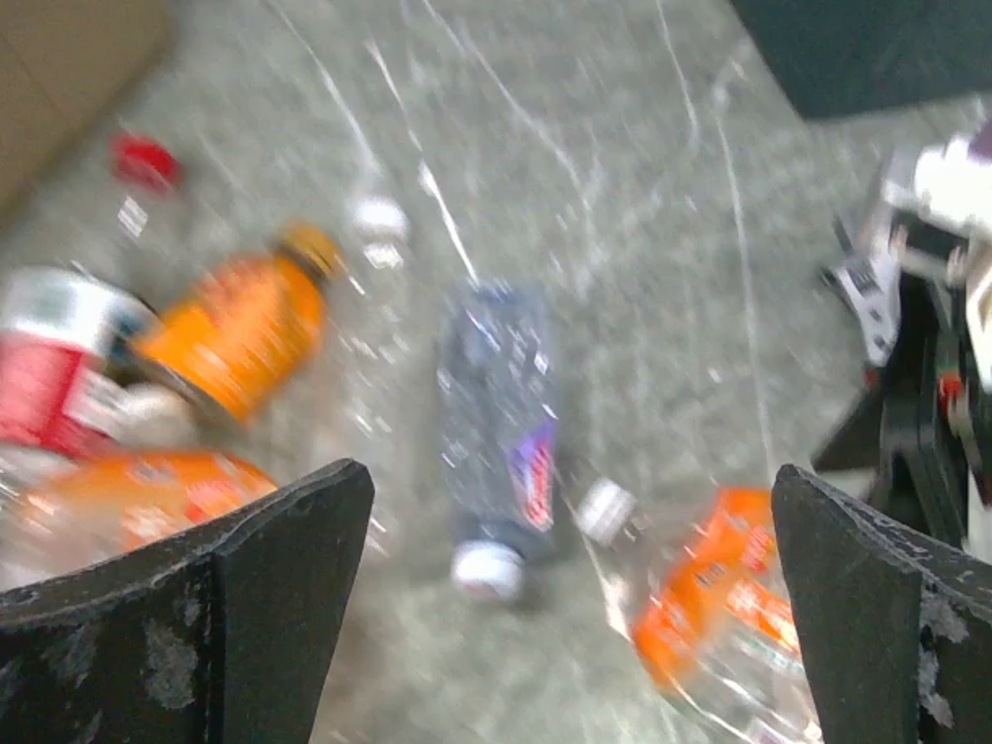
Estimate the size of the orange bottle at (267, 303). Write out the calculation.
Real span ≈ 11.7 cm
Edges: (179, 392), (332, 239)
Span in pixels = sqrt((332 - 179)^2 + (392 - 239)^2) = 216 px
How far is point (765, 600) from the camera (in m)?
0.347
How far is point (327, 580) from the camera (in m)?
0.127
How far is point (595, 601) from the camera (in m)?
0.377
